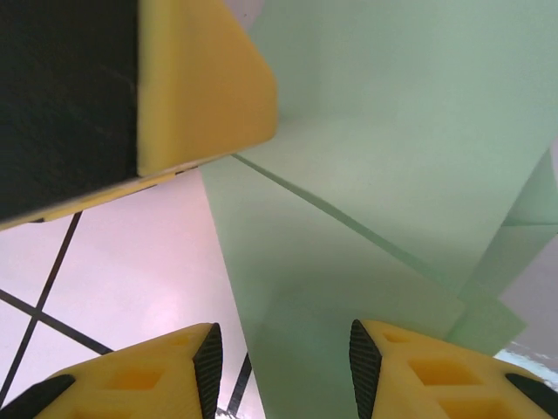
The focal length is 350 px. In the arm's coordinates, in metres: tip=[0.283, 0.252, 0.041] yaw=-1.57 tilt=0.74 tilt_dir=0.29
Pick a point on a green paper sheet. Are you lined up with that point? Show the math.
Green paper sheet: at (307, 275)
Spot straight below the gripper: (306, 330)
Offset right in the image ≈ 0.001 m
Offset up in the image ≈ 0.019 m
Image right, in the arm's axes = (cos(yaw), sin(yaw)) = (cos(-1.57), sin(-1.57)) = (0.001, -1.000)
Image up, in the arm's axes = (-sin(yaw), cos(yaw)) = (1.000, 0.001)
Move = offset right × image right + offset up × image up = 0.001 × (0.001, -1.000) + 0.019 × (1.000, 0.001) = (0.019, -0.001) m
Target = tip + move = (0.283, 0.252) + (0.019, -0.001) = (0.302, 0.251) m
Distance to move = √(0.019² + (-0.001)²) = 0.019 m
Lined up (within 0.02 m)? 0.019 < 0.02, so yes
